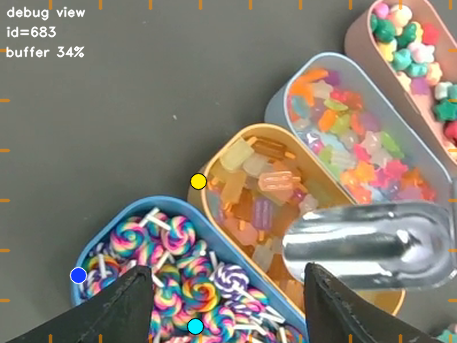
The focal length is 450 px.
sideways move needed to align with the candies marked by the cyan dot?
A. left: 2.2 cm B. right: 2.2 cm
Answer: A. left: 2.2 cm
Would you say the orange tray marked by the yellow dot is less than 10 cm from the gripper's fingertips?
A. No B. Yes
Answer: A. No
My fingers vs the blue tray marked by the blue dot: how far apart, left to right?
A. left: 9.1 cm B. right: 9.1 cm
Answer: A. left: 9.1 cm
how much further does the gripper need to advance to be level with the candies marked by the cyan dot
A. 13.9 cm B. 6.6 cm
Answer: B. 6.6 cm
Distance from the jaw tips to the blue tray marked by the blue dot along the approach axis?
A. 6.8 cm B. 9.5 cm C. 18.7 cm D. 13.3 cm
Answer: A. 6.8 cm
